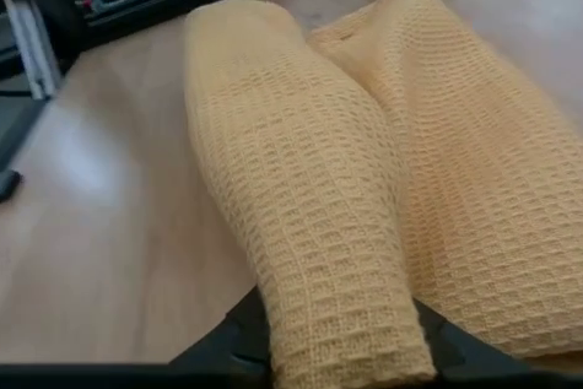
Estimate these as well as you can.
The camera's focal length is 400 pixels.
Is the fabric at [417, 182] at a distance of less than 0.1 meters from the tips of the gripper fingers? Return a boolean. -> true
